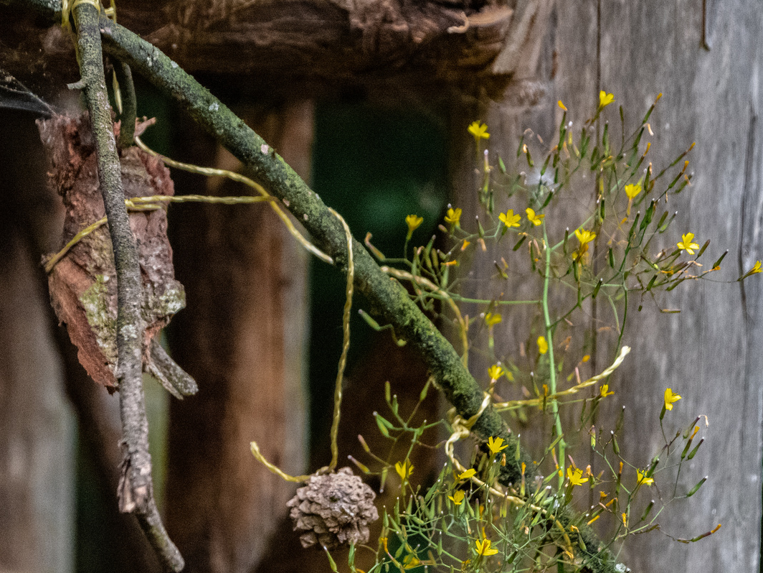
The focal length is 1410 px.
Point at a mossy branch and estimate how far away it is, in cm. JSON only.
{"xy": [416, 335], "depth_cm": 73.9}
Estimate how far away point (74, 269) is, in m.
0.718
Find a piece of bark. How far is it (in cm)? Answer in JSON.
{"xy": [95, 249], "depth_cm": 71.4}
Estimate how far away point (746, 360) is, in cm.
84.5
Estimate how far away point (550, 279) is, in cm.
81.8
